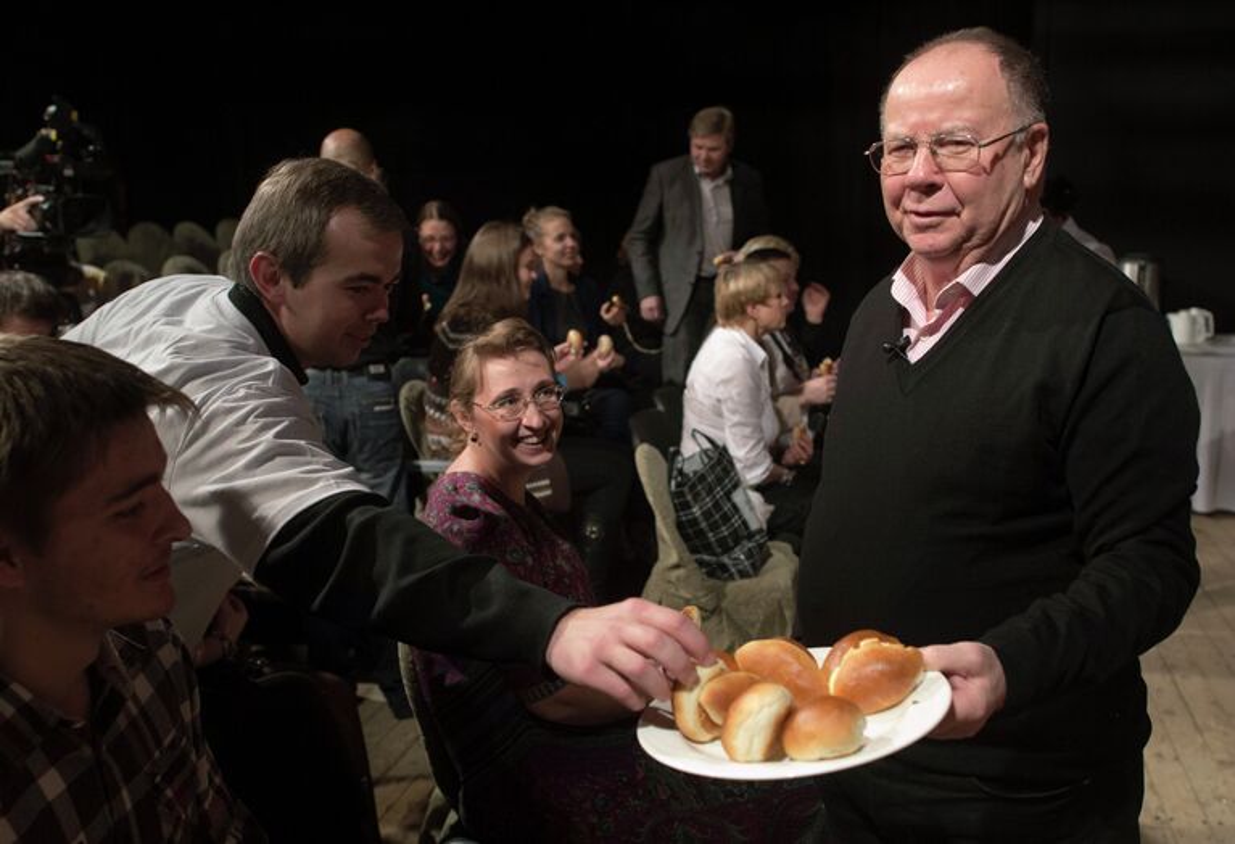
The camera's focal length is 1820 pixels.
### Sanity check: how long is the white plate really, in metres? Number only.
0.24

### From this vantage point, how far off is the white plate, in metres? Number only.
1.50

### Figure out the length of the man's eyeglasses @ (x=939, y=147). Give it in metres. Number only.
0.16

